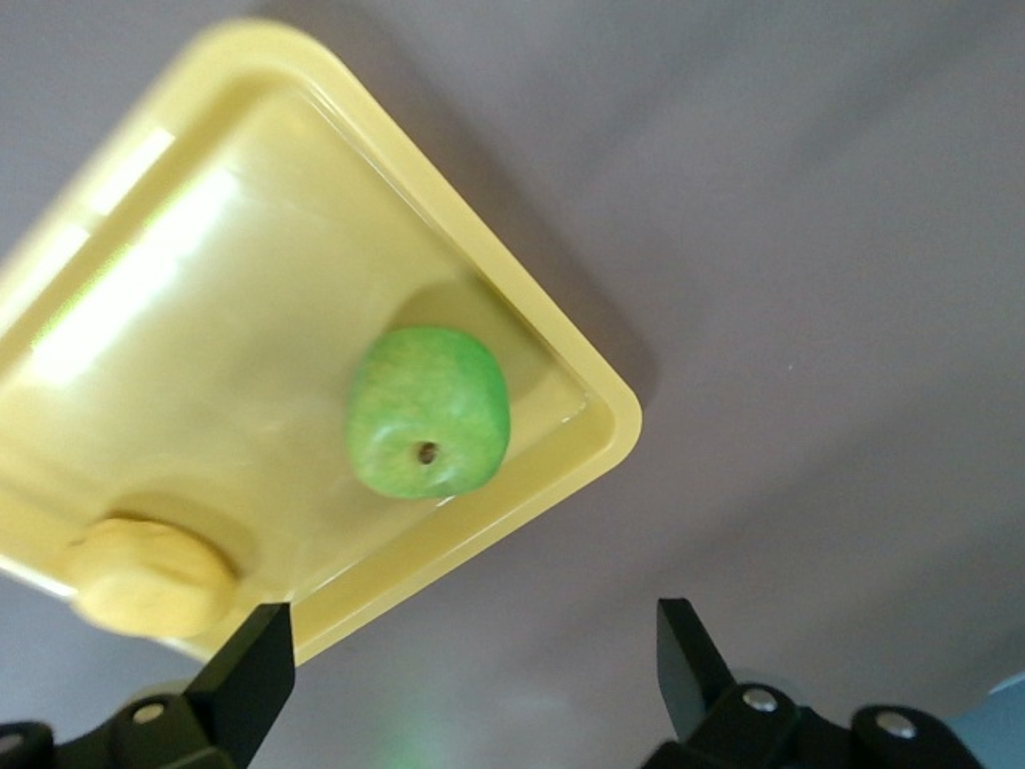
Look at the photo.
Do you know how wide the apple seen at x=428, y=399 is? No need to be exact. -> 7 centimeters.
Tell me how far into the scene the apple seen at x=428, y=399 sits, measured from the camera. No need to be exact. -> 27 centimeters.
